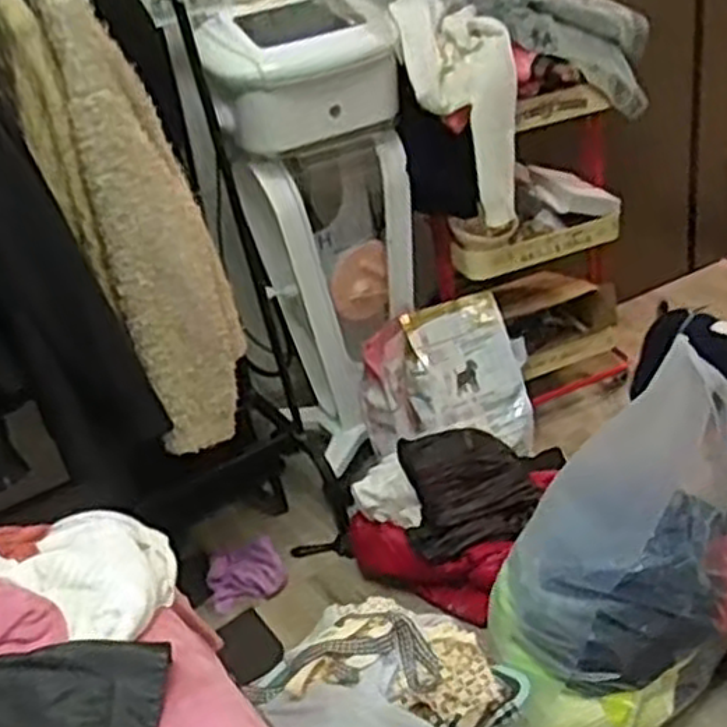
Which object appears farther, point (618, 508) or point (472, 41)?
point (472, 41)

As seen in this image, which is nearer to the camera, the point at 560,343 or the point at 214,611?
the point at 214,611

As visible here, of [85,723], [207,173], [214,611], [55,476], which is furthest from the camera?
[207,173]

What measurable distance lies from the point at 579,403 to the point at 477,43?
847 millimetres

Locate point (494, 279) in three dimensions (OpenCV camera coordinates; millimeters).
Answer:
(297, -179, 2099)

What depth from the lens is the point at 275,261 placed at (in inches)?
75.77

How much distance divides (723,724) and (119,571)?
37.15 inches

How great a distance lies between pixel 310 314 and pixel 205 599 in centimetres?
60.0

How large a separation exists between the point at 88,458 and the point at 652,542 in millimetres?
860

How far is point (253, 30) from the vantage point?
1.95m

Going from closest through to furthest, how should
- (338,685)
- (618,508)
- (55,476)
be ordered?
1. (338,685)
2. (618,508)
3. (55,476)

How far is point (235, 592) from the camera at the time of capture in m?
1.78

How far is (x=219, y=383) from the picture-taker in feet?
5.04

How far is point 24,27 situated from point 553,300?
4.046 feet

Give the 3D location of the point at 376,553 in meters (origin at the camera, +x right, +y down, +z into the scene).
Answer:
(0.025, 0.365, 1.750)

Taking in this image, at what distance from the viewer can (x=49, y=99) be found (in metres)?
1.38

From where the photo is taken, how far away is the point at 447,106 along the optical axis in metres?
1.78

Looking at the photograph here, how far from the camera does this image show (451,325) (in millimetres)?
1976

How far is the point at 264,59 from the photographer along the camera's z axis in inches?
65.65

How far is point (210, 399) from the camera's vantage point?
1.54m

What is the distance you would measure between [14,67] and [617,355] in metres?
1.44

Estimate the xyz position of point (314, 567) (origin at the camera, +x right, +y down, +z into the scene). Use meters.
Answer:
(-0.099, 0.419, 1.876)

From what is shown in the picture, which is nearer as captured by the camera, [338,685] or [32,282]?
[338,685]
